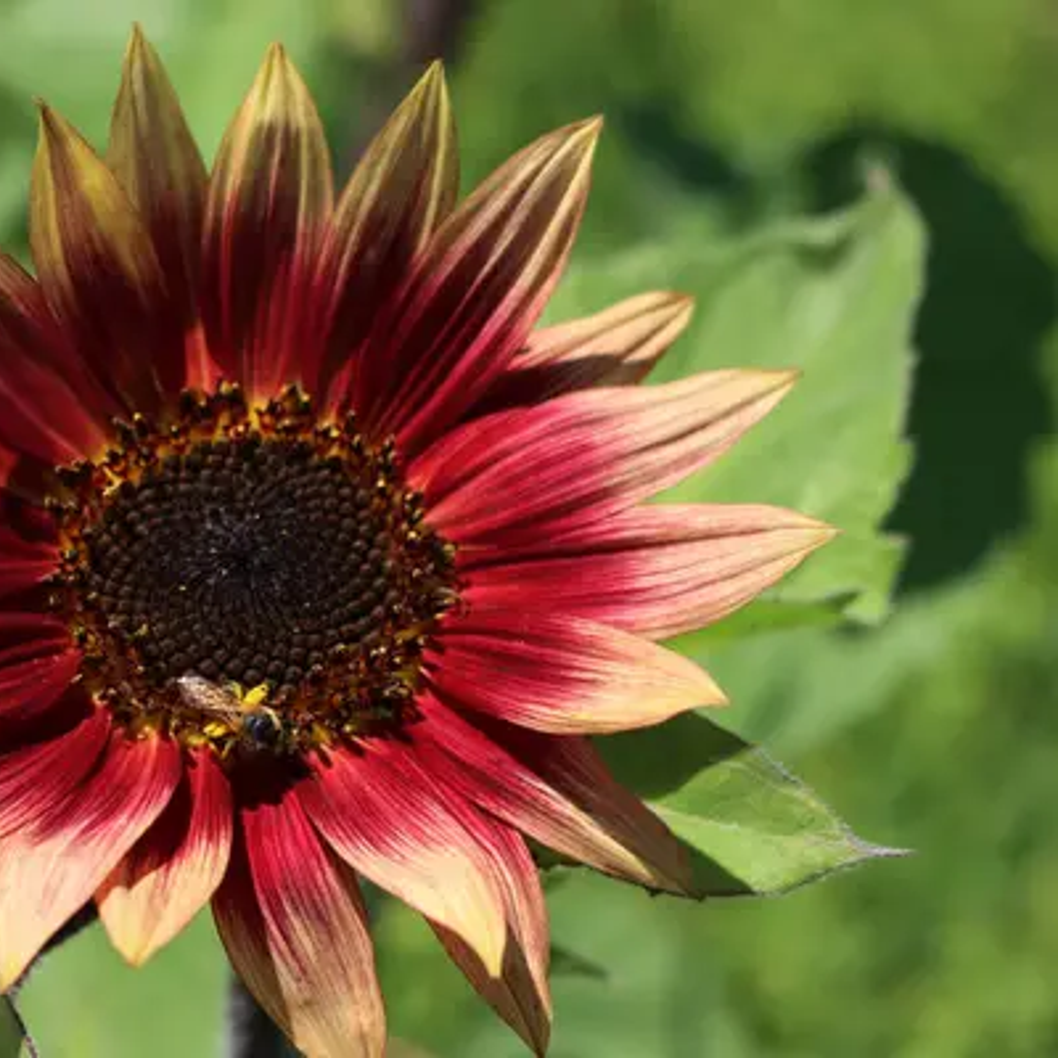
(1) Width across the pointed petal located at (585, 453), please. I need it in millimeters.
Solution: I'd estimate 15 mm.
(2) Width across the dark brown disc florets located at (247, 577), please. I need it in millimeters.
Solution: I'd estimate 47 mm.
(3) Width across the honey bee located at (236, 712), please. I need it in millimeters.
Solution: I'd estimate 6 mm.
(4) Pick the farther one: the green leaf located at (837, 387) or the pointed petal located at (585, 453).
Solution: That would be the green leaf.
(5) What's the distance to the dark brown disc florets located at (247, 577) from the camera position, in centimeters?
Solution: Maybe 37.4 cm.
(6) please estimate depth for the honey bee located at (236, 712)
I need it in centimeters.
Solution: Close to 35.4 cm.
